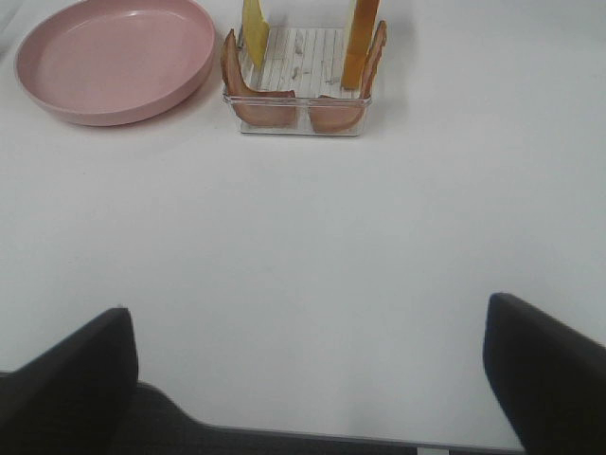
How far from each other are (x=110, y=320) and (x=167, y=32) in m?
0.499

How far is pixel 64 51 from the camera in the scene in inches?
20.53

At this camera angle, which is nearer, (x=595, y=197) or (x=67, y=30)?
(x=595, y=197)

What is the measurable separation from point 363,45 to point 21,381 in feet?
1.322

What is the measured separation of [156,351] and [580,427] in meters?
0.299

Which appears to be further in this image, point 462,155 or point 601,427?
point 462,155

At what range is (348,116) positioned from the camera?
0.413m

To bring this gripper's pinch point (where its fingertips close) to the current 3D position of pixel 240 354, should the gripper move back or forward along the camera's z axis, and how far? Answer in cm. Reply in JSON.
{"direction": "forward", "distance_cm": 21.0}

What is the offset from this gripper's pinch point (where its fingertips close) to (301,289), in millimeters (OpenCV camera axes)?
(-1, 28, 234)

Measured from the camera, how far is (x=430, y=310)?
0.341m

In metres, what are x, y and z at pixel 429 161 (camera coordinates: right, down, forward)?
(0.111, -0.043, 0.418)

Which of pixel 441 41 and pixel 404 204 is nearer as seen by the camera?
pixel 404 204

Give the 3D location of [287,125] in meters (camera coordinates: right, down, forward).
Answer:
(-0.015, -0.077, 0.433)

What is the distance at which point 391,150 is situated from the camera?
16.85 inches

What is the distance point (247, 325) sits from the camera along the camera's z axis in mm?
341

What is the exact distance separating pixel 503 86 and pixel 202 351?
1.213 ft

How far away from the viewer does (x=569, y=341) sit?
0.092 m

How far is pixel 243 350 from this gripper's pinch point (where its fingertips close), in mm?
225

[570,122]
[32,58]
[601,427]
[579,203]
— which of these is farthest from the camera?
[32,58]

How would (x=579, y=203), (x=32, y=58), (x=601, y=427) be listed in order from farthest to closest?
1. (x=32, y=58)
2. (x=579, y=203)
3. (x=601, y=427)

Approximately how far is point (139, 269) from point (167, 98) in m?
0.171

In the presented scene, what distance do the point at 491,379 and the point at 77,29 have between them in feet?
1.895

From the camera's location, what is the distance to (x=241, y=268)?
367 millimetres

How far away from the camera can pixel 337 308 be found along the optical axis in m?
0.345

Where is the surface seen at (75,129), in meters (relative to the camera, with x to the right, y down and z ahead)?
(-0.220, -0.078, 0.462)

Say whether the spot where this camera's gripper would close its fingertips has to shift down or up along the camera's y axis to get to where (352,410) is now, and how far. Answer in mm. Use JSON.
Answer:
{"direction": "down", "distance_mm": 98}

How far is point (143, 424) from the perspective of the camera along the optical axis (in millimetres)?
309
